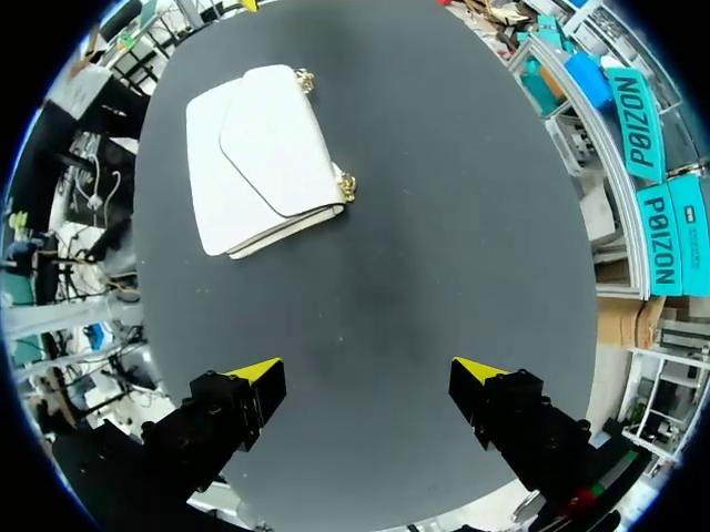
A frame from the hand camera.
distance from camera to the spot at (389, 184)?
approx. 0.236 m
Guess how far the spot at (266, 173) is from the lens.
approx. 0.172 m
I want the one farther from the camera, the spot at (482, 249) or the spot at (203, 227).
the spot at (482, 249)
How far back from the lens is the spot at (452, 116)?
approx. 0.244 m
Quick check: how far is the spot at (484, 161) from the spot at (389, 184)?
approx. 0.134 m
In this picture, how far from the camera is the spot at (484, 161)?
approx. 0.246 m
